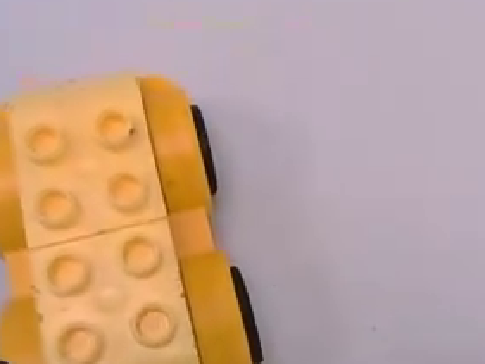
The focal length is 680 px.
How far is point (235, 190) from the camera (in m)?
0.204
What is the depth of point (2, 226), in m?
0.164
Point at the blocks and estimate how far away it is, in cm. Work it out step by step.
Pixel: (102, 200)
Opposite edges: (8, 290), (215, 237)
Span in the image = sqrt((215 - 8)^2 + (290 - 237)^2) = 214 px
Actual span: about 5.2 cm
Depth = focal length * actual span / span in the image = 680 * 5.2 / 214 = 16.5 cm
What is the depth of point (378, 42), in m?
0.231
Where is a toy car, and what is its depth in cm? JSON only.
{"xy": [182, 142], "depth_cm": 17.3}
